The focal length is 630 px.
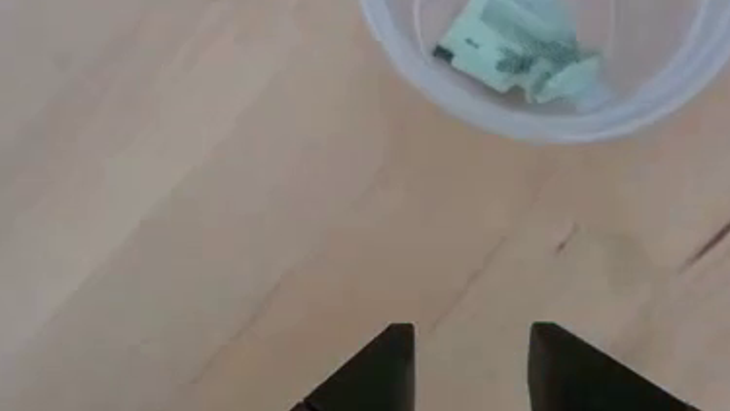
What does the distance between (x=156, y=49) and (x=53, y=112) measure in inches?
1.57

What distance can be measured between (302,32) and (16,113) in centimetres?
9.9

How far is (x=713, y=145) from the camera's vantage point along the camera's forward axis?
0.22m

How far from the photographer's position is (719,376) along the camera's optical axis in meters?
0.21

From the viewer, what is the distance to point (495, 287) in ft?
0.69

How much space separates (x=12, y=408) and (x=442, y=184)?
16.0 centimetres

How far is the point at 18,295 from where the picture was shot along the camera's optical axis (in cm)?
21.0

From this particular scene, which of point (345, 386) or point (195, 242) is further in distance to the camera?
point (195, 242)

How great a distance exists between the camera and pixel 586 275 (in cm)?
21.2

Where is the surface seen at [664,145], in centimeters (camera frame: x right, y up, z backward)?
(10.5, 2.1, -21.7)

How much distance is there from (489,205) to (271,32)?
9.5cm

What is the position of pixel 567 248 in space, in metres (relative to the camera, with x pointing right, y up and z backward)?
(0.070, -0.015, -0.213)

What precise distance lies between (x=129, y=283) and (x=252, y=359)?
0.05m

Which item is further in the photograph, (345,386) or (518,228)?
(518,228)

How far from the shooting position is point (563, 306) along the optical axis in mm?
211

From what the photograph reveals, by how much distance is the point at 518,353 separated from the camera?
0.21m

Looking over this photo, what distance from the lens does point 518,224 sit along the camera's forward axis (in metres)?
0.21

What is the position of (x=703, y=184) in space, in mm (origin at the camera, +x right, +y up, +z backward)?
(119, 7, -215)

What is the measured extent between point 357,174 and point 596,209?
0.273 feet

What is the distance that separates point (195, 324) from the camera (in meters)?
0.21
